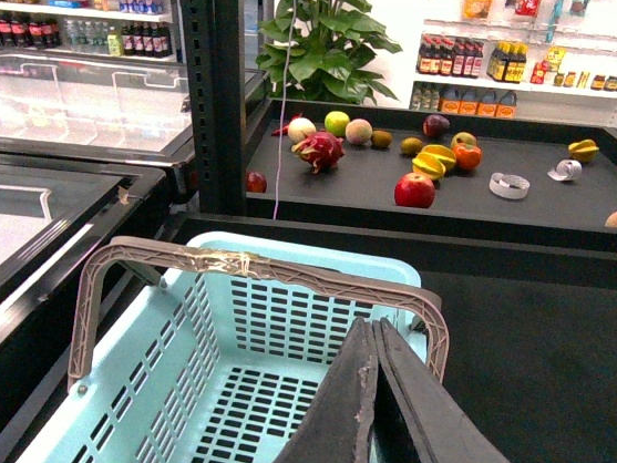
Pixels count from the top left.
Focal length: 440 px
Looking through the camera, the spot at <505, 197> is about 116.4 cm away.
The distance separating the spot at <277, 420> and the spot at <505, 197> is roughly 89.4 cm.
The picture puts the spot at <238, 172> at a depth of 87.3 cm.
